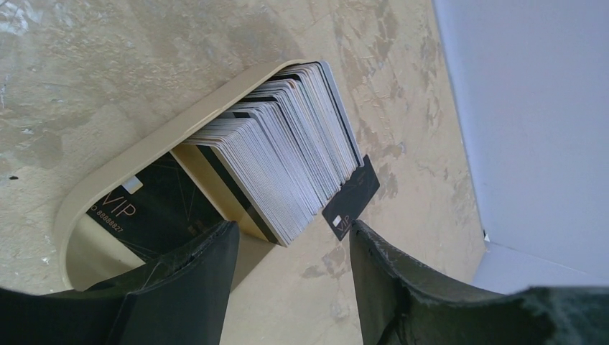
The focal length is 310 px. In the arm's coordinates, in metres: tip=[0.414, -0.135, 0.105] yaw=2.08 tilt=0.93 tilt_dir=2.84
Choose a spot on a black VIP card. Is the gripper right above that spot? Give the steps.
Black VIP card: at (155, 212)
Where the gripper would land: (239, 204)
Offset right in the image ≈ -0.035 m
Offset up in the image ≈ -0.007 m
Image right, in the arm's axes = (cos(yaw), sin(yaw)) = (cos(2.08), sin(2.08)) = (-0.487, 0.873)
Image up, in the arm's axes = (-sin(yaw), cos(yaw)) = (-0.873, -0.487)
Move = offset right · image right + offset up · image up = -0.035 · (-0.487, 0.873) + (-0.007) · (-0.873, -0.487) = (0.023, -0.027) m
New position = tip + move = (0.414, -0.135) + (0.023, -0.027) = (0.437, -0.162) m
Length of the move = √(0.023² + (-0.027)²) = 0.035 m
Lined up (within 0.02 m)? 0.035 ≥ 0.02, so no
